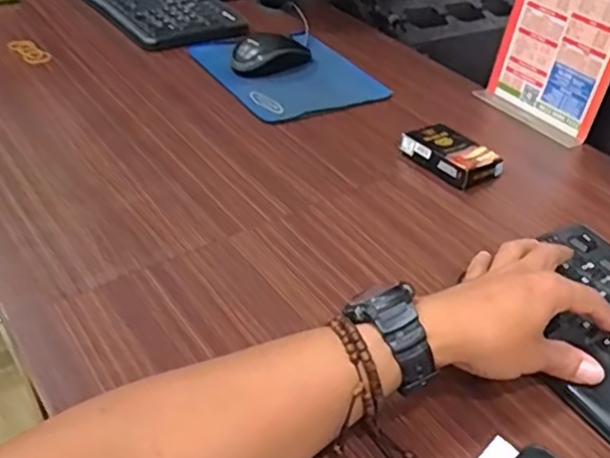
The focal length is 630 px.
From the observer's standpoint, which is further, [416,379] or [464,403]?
[464,403]

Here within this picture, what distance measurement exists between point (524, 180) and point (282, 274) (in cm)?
30.3

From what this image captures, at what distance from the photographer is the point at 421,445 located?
38.4cm

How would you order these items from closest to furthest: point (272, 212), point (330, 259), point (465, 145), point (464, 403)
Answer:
point (464, 403) < point (330, 259) < point (272, 212) < point (465, 145)

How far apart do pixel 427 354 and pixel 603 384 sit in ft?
0.483

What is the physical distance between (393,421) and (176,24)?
650mm

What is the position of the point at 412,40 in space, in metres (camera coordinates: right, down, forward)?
(0.164, -0.282, 0.934)

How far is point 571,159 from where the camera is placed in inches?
27.28

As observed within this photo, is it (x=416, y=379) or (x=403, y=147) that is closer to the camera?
(x=416, y=379)

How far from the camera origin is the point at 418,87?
82.6cm

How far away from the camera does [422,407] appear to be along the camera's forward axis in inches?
15.99

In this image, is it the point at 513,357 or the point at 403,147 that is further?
the point at 403,147

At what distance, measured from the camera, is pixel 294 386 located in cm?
33.0

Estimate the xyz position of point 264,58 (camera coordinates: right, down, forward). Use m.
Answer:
(-0.047, -0.207, 0.777)

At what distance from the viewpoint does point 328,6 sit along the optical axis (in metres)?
1.048

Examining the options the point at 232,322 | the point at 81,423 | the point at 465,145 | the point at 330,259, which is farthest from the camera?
the point at 465,145

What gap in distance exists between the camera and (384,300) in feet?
1.161

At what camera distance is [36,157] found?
1.974 feet

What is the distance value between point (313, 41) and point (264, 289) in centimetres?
46.7

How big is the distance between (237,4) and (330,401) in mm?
817

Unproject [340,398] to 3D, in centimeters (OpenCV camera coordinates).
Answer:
(2.0, 9.0, 33.2)

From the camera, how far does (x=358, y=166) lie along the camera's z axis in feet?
2.112

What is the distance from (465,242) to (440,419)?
0.695 ft
